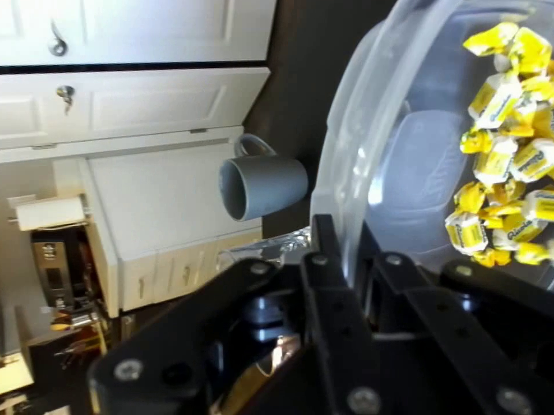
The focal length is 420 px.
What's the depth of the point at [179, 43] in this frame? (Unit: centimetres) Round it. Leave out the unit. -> 174
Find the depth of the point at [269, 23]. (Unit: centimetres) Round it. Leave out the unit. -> 189
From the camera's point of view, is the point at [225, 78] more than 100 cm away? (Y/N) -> Y
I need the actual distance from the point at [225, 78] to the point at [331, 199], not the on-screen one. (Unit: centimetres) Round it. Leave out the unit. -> 194
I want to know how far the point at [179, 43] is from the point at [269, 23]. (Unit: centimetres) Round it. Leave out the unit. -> 42
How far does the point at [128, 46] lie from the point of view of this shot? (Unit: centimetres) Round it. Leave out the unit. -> 164
